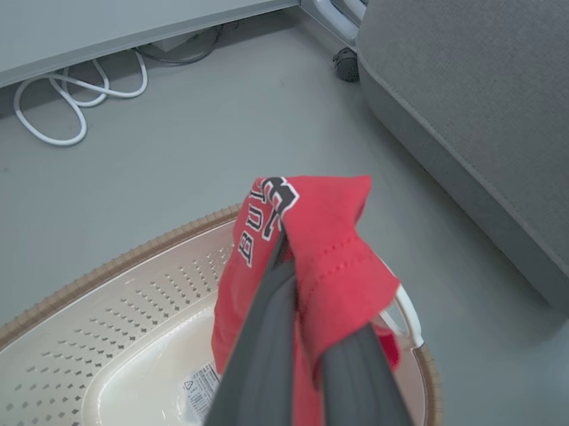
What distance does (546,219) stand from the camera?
0.902ft

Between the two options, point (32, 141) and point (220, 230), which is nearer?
point (220, 230)

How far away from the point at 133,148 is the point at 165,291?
10.35 inches

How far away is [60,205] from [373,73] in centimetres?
46.0

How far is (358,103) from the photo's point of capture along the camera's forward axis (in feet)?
1.767

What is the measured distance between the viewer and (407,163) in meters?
0.486

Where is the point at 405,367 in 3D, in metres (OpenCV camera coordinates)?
(0.092, 0.118, 0.214)

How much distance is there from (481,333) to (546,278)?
0.111 meters

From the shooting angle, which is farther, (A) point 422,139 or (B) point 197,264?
(A) point 422,139

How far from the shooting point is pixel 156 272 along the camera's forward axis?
247 mm

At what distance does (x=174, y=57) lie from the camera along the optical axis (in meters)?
0.534

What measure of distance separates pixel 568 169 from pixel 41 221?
59.3 centimetres

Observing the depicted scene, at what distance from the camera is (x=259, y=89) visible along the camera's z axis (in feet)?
1.732

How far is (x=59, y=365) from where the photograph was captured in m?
0.245

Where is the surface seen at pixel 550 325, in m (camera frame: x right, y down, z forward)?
(0.381, 0.164, 0.373)

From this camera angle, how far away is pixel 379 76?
38.9cm

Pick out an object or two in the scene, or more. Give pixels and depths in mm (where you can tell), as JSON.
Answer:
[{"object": "white looped cable", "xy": [56, 141]}, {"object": "smooth grey floor", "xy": [201, 118], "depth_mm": 483}]

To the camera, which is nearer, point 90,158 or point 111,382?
point 111,382
